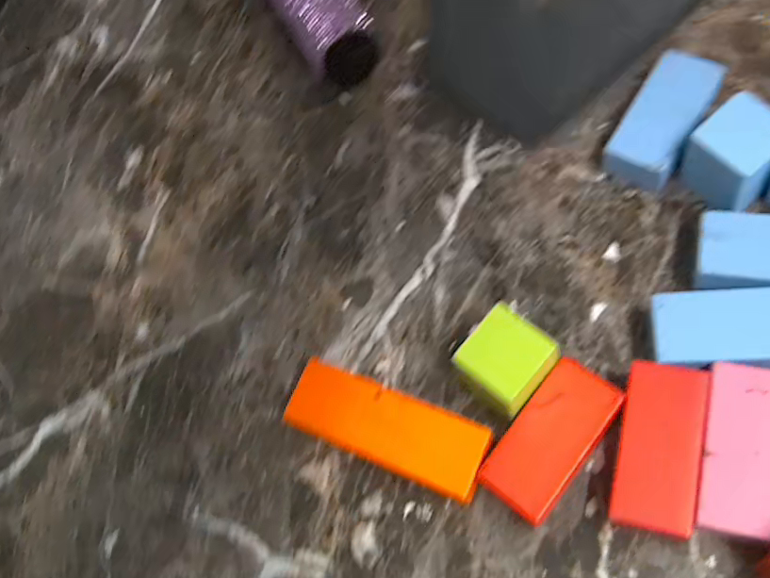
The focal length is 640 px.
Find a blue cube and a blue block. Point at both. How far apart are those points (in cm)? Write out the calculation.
Blue cube: pixel (745, 136), depth ~ 26.0 cm
Blue block: pixel (670, 105), depth ~ 29.0 cm
Gap across the image ~ 3.0 cm
Depth gap = 29.0 - 26.0 = 3.0 cm
Total distance = sqrt(gap across the image**2 + depth gap**2) = sqrt(3.0**2 + 3.0**2) = 4.2 cm
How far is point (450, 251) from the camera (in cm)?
30.8
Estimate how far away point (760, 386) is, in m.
0.240
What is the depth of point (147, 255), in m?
0.349
